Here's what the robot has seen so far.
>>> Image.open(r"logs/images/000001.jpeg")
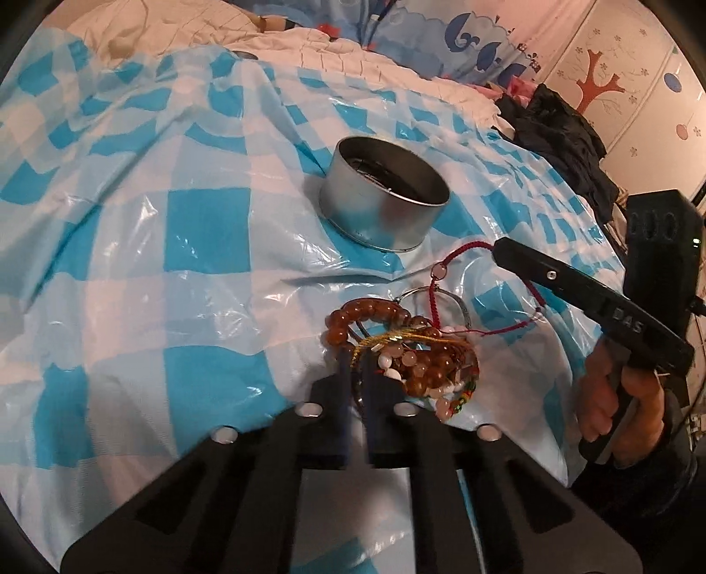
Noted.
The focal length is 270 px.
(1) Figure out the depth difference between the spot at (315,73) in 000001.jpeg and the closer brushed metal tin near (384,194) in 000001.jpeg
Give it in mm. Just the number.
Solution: 281
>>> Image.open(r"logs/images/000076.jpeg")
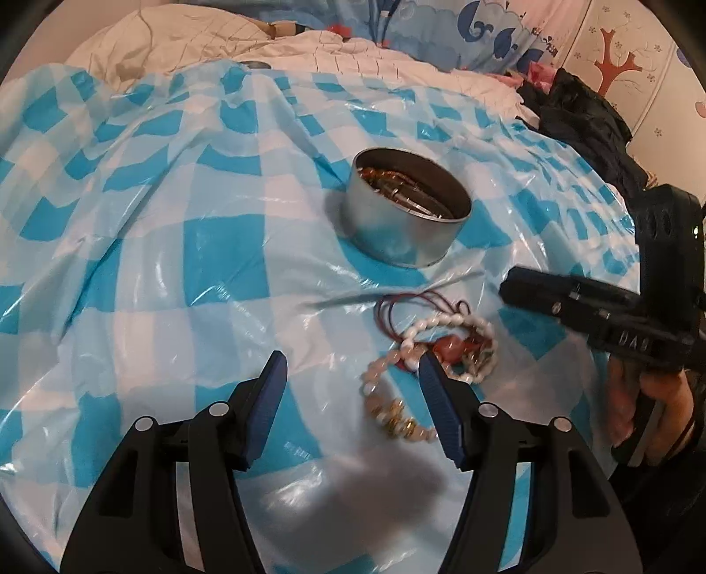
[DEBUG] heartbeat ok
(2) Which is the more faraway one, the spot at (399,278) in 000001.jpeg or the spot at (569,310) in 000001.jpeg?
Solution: spot at (569,310) in 000001.jpeg
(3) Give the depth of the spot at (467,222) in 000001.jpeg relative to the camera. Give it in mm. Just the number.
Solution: 240
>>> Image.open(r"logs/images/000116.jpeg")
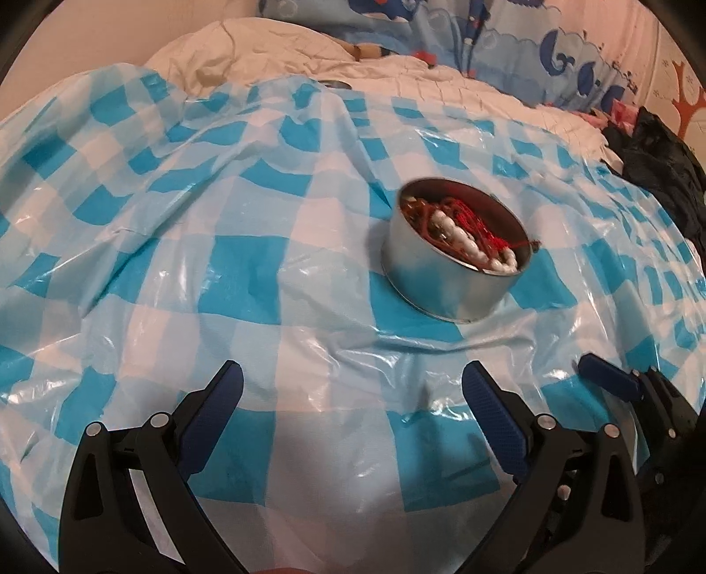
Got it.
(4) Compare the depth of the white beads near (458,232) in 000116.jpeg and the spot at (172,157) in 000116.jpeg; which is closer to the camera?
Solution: white beads near (458,232) in 000116.jpeg
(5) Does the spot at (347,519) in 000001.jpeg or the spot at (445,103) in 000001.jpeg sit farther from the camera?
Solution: spot at (445,103) in 000001.jpeg
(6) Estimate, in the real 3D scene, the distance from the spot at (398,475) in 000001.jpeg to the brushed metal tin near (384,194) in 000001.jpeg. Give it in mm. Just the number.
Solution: 161
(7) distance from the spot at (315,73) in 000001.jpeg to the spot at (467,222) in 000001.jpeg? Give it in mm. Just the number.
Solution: 488
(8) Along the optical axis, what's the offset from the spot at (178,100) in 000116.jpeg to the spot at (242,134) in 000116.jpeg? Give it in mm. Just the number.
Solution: -39
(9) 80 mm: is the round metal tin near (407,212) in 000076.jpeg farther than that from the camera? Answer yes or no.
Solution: Yes
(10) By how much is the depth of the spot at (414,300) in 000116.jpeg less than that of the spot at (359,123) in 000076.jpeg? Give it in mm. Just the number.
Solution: 141
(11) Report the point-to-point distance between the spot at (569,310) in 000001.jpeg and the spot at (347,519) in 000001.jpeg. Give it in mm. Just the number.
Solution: 291
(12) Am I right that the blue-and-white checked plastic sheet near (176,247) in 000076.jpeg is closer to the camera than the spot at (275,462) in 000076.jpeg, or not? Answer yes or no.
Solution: No
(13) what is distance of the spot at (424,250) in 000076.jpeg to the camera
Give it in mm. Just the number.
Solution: 189
